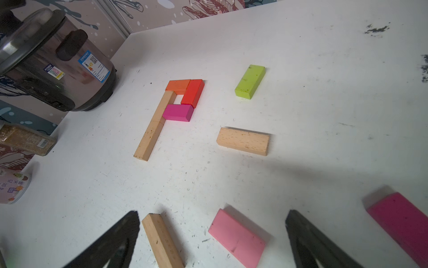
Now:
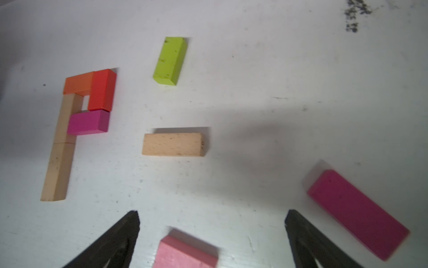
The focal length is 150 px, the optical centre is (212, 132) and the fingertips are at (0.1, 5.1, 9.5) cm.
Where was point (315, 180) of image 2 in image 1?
[377, 201]
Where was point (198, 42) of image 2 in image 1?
[274, 72]
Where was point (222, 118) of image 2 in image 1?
[287, 130]
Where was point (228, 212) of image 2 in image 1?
[282, 206]
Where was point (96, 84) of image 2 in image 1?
[190, 88]
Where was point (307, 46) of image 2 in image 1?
[378, 89]
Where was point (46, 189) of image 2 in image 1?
[139, 150]
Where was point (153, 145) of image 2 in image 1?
[226, 136]
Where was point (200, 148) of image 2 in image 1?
[266, 147]
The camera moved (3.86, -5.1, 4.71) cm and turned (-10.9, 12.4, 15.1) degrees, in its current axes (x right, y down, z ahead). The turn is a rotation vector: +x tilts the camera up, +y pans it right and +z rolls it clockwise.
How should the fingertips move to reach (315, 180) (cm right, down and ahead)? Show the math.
In image 1: (377, 201)
Lens distortion: small
Without the rotation = (377, 201) rotated by (10.9, -12.4, -15.1) degrees = (320, 129)
Disparity in y = 129 - 180 = -51 px
Pixels from centre = 129 - 132 = -3 px
Depth = (focal length × move down - pixels from centre × move ahead) / disparity = (150 × (-5.1) - (-3) × 4.71) / (-51) = (-765 - (-14.13)) / (-51) = -750.87 / (-51) = 14.7 cm
Right of the camera ≈ 10.1 cm
Down from the camera ≈ 4.4 cm
From the fingertips = (right, down, depth) - fingertips = (10.1, 4.4, 14.7) - (0.1, 5.1, 9.5) = (10.0, -0.7, 5.2) cm
Between the fingers? no
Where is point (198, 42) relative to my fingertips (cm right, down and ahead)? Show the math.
In image 1: (274, 72)
Lens distortion: small, but non-square pixels can throw off triangulation
Depth by eye ≈ 21.5 cm
Right of the camera ≈ -2.1 cm
Down from the camera ≈ -11.9 cm
From the fingertips = (right, down, depth) - fingertips = (-2.1, -11.9, 21.5) - (0.1, 5.1, 9.5) = (-2.2, -17.0, 12.0) cm
Between the fingers? no
